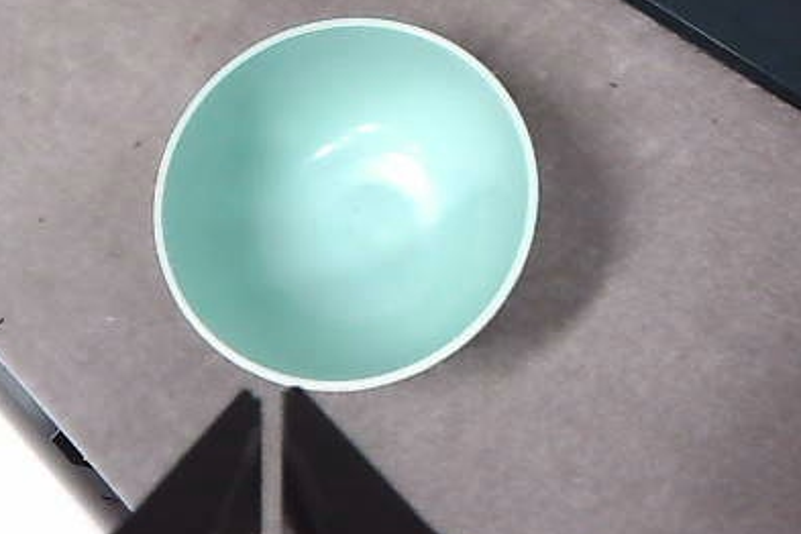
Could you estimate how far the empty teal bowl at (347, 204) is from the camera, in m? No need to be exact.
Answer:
The empty teal bowl at (347, 204) sits about 0.34 meters away.
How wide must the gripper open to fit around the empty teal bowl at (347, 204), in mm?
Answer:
Somewhere near 115 millimeters.
